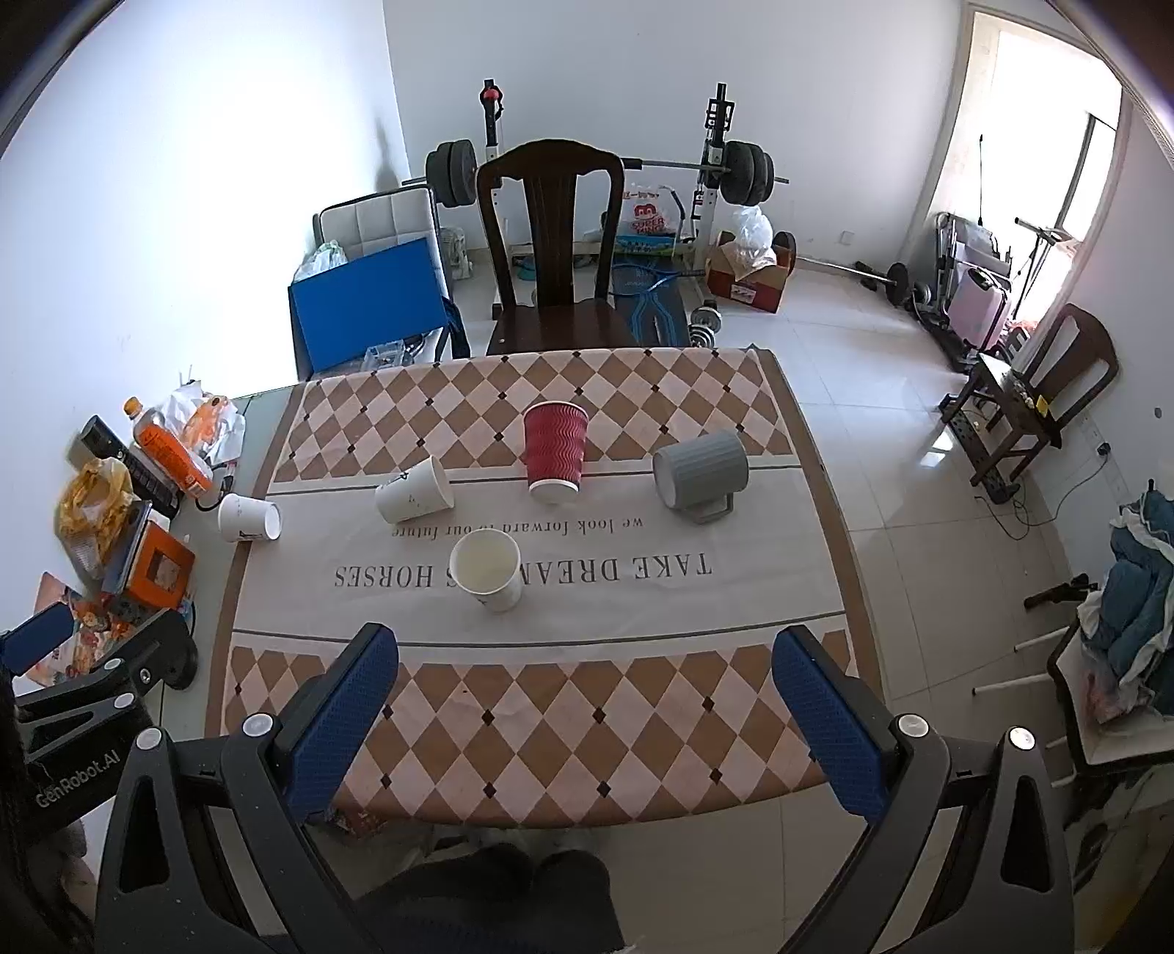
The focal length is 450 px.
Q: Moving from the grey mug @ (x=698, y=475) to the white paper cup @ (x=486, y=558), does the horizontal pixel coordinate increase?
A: No.
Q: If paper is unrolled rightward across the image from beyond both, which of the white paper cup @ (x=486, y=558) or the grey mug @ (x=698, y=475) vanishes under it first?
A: The white paper cup.
